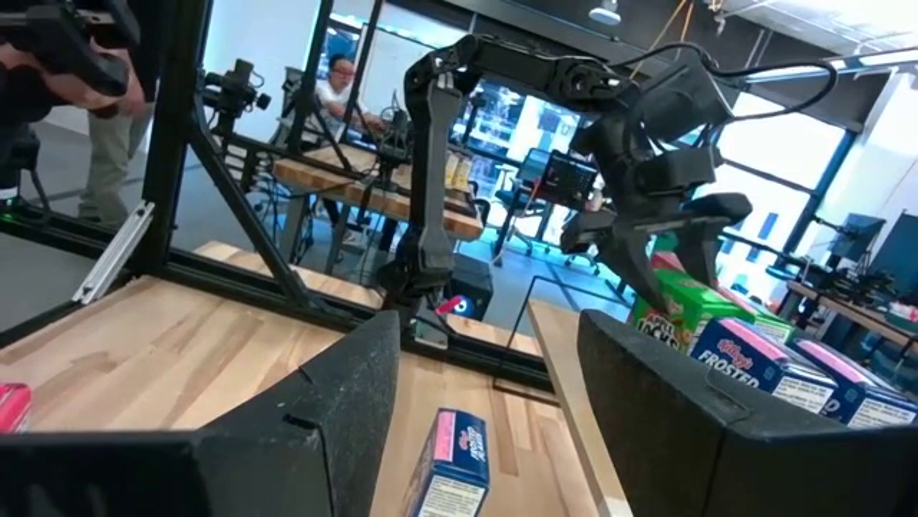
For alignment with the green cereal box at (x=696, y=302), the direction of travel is right.
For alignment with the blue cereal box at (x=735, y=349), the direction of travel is right.
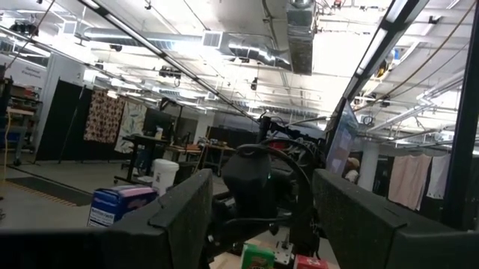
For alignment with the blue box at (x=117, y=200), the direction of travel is left.
